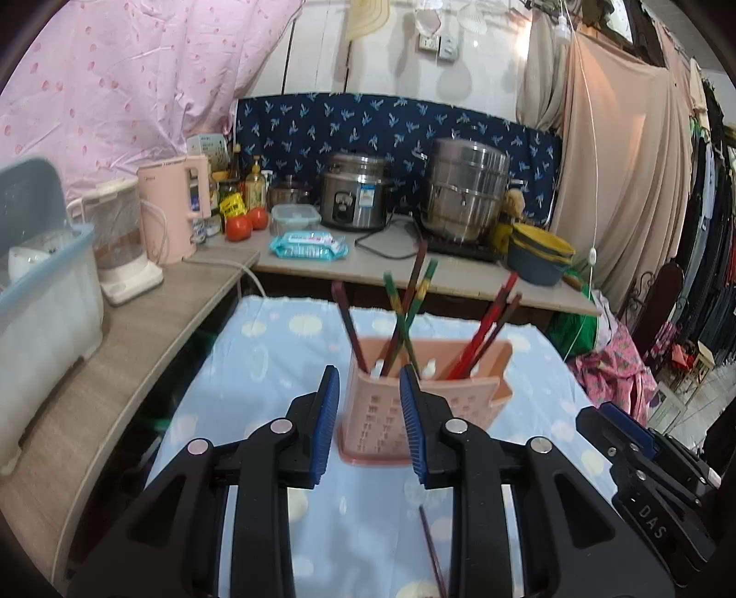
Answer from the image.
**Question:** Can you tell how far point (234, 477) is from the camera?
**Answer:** 6.3 centimetres.

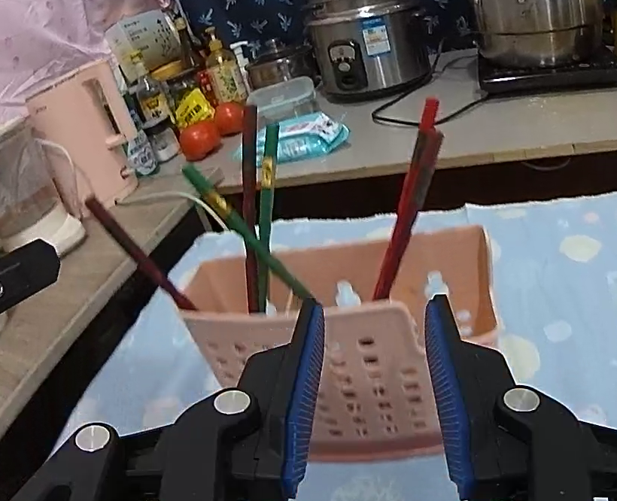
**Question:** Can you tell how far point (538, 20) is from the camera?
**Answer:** 65.5 centimetres.

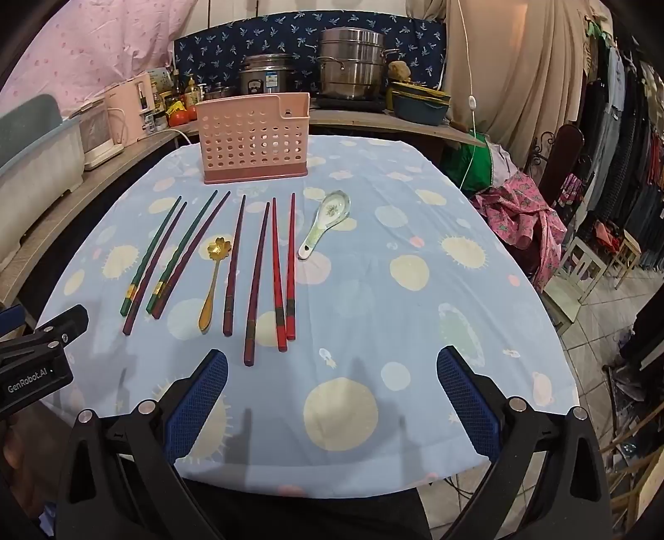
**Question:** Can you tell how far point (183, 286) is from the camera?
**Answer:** 23.9 centimetres.

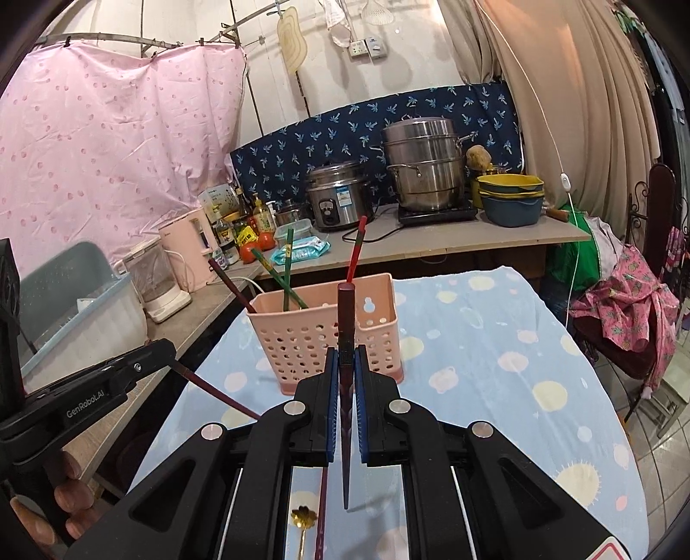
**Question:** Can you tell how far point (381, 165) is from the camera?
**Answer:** 115.7 centimetres.

